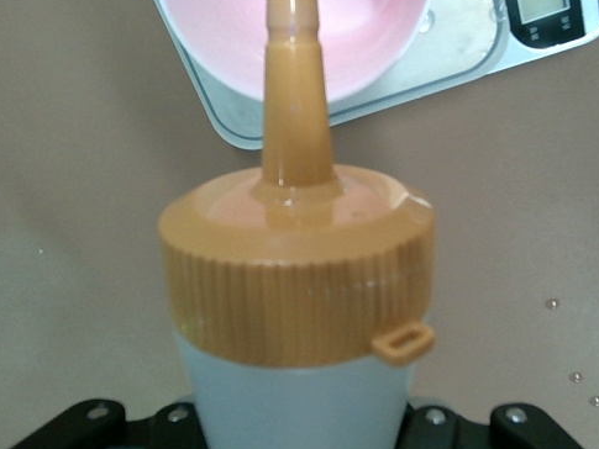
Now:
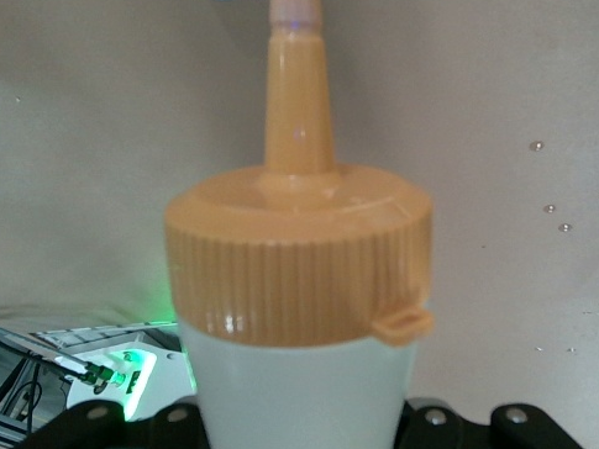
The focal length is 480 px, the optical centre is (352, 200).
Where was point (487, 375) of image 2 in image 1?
out of view
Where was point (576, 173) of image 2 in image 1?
[597, 334]
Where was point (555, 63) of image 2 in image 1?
[559, 217]
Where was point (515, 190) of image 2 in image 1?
[536, 354]
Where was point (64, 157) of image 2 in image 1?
[70, 312]
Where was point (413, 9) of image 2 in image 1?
[422, 167]
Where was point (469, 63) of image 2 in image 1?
[477, 218]
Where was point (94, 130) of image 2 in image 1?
[107, 283]
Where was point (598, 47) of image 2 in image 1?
[598, 202]
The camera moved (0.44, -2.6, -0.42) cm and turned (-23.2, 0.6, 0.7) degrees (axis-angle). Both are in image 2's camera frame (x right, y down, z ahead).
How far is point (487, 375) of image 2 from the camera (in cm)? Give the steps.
Same point in image 1: out of view, so can't triangulate
Estimated depth ≈ 60.6 cm
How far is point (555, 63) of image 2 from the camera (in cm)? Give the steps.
Same point in image 1: (559, 217)
Lens distortion: small
With the camera's turn undone = (559, 217) rotated by (23.2, -0.6, -0.7) degrees = (567, 12)
Parallax in y = 12 − 63 = -51 px
Pixels from centre = 12 − 200 = -188 px
Depth = (focal length × move down − pixels from centre × move ahead) ÷ parallax = (480 × (-2.6) − (-188) × (-0.42)) ÷ (-51) = (-1248 − 78.96) ÷ (-51) = -1326.96 ÷ (-51) = 26.0 cm
